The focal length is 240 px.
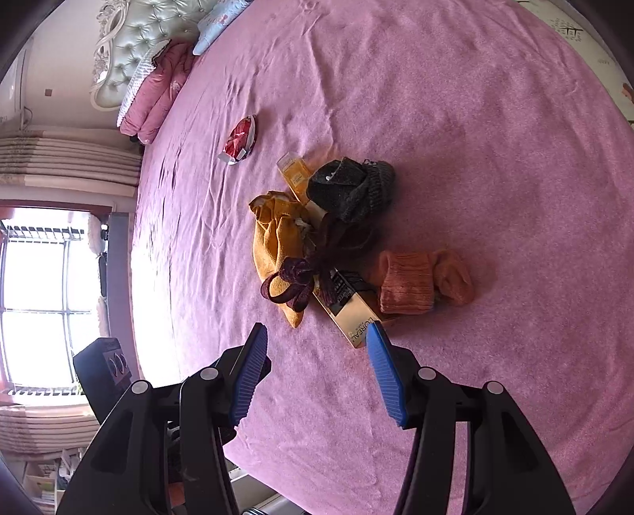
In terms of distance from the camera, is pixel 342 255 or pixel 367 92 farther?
pixel 367 92

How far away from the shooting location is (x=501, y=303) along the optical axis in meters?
0.151

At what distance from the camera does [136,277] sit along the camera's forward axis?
3.639ft

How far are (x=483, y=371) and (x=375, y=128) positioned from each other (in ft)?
0.849

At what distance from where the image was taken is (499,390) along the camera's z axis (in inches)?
2.36

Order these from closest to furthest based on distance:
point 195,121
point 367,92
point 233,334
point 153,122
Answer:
point 367,92
point 233,334
point 195,121
point 153,122

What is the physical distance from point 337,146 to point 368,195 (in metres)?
0.106

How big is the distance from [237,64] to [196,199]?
40.7 centimetres

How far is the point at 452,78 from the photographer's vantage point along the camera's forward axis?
0.166 metres

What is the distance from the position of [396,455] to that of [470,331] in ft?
0.516

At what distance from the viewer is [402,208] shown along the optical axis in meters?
0.211

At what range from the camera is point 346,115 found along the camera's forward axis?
9.89 inches

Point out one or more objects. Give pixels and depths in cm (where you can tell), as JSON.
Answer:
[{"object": "bright window", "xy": [36, 309]}, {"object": "pouch", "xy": [277, 242], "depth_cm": 22.3}, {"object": "tufted headboard", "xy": [135, 44]}]

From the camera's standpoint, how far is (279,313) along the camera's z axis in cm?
31.5

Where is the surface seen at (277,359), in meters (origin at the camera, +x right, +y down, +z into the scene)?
(-0.053, 0.129, 0.317)

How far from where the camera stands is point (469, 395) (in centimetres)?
6.9

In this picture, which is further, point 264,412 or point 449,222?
point 264,412

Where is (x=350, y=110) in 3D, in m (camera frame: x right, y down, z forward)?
(0.042, -0.188, 0.247)
